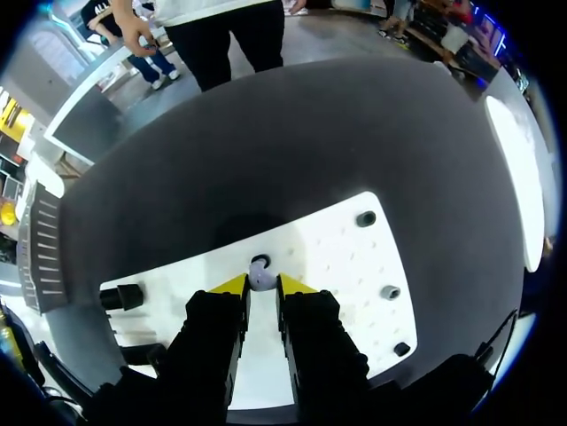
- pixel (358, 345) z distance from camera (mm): 100
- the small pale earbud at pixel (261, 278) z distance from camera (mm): 104
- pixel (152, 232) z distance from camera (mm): 145
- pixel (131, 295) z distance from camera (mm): 112
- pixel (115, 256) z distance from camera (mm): 144
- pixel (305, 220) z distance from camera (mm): 129
